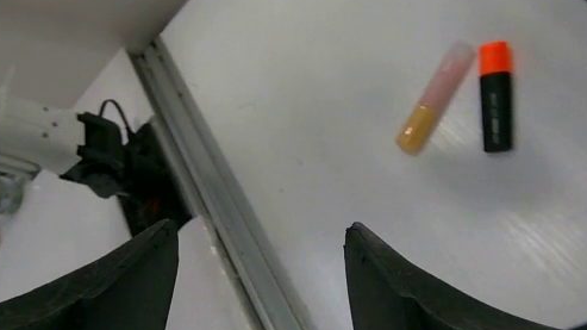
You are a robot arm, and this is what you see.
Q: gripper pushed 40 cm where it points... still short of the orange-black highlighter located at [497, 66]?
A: No
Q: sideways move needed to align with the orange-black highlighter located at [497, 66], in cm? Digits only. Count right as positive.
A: +20.5
